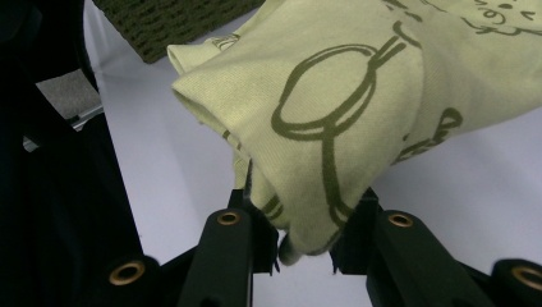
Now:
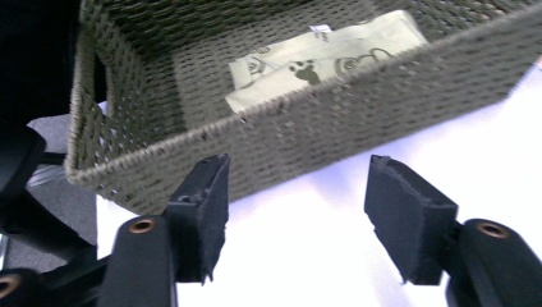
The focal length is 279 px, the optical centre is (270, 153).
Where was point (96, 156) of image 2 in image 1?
out of view
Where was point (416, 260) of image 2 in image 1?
on the gripper
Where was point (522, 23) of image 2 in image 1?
out of view
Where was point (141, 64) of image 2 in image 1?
out of view
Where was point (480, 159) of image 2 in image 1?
out of view
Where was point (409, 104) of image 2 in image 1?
out of view
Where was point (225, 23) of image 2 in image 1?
out of view
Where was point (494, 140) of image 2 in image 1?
out of view
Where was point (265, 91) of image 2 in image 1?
out of view
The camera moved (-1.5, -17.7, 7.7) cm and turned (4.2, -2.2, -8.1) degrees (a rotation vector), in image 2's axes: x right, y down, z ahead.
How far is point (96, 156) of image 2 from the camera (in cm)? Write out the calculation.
Match in image 1: out of view, so can't triangulate
Estimated depth ~ 21.1 cm
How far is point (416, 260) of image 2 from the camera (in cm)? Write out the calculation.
Match in image 1: it moves with the camera, so can't triangulate
Estimated depth ~ 7.3 cm
